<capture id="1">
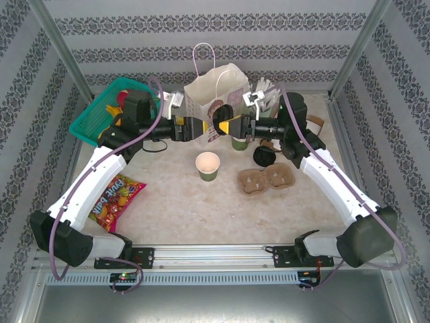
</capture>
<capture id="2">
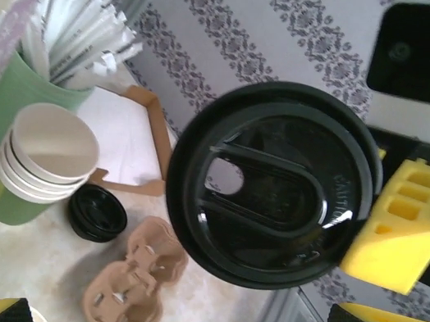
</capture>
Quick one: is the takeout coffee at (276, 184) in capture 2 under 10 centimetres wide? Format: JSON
{"answer": true}

